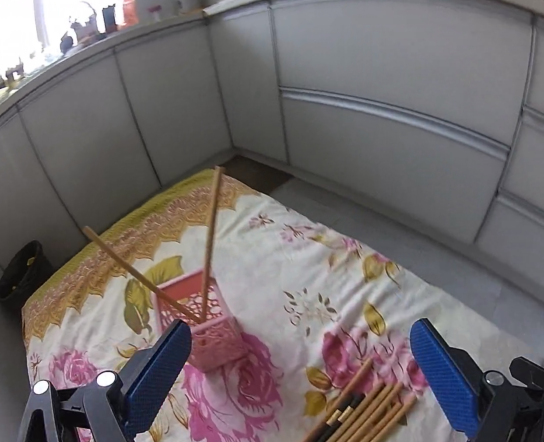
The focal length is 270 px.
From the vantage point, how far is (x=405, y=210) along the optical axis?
760mm

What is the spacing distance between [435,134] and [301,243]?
44.8cm

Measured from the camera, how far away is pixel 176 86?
3.166 feet

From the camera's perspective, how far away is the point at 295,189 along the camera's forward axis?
1092mm

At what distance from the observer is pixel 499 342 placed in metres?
0.23

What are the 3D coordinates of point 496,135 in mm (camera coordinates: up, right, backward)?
(208, 485, -423)

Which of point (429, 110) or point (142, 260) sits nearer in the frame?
point (142, 260)

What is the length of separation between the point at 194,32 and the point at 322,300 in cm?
112.1

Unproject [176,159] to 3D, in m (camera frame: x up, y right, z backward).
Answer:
(0.277, -0.425, -1.123)

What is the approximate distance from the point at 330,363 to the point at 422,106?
0.60 metres

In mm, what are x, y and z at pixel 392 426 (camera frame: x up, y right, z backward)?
(-217, 123, -203)

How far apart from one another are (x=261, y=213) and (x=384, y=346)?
317 millimetres

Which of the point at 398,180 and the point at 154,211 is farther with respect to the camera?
the point at 398,180

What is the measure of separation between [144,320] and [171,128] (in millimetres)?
897

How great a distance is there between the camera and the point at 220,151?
1288mm

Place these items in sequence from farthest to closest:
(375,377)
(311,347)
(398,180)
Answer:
(398,180) > (311,347) > (375,377)

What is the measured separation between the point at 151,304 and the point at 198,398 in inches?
6.87

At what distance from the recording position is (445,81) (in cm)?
45.7

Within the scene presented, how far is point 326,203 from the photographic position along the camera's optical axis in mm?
999

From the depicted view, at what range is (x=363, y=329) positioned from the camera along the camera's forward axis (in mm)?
302

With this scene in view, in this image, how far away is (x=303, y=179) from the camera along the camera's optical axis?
43.56 inches

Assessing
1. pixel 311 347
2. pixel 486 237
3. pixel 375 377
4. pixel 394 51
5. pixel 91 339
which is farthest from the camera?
pixel 486 237

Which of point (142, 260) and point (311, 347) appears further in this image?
point (142, 260)
